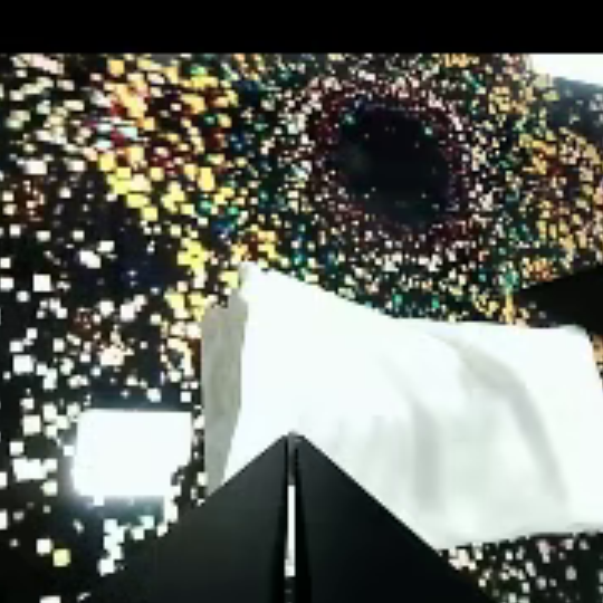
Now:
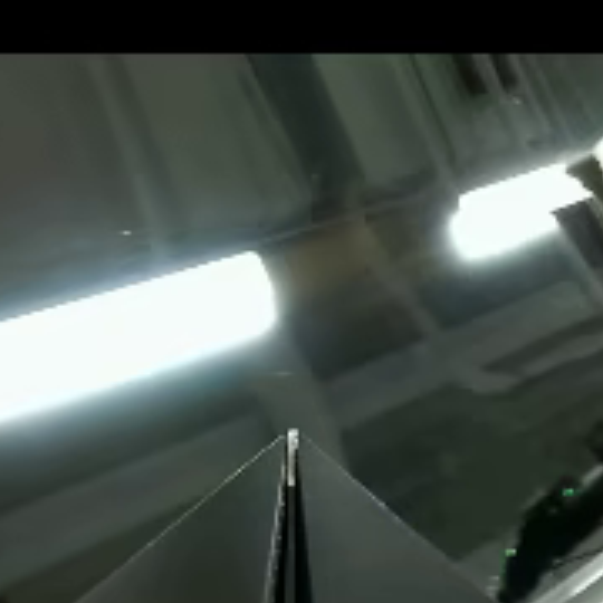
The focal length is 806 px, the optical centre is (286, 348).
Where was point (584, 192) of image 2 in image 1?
out of view
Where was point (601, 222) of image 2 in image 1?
out of view
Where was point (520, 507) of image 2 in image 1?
out of view
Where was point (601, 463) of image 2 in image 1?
out of view
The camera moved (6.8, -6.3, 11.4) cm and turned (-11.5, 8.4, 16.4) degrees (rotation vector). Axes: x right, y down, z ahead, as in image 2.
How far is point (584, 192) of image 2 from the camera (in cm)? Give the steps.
In image 1: out of view, so can't triangulate
Depth ≈ 67.1 cm
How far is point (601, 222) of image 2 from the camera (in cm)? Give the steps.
In image 1: out of view, so can't triangulate
Depth ≈ 67.0 cm
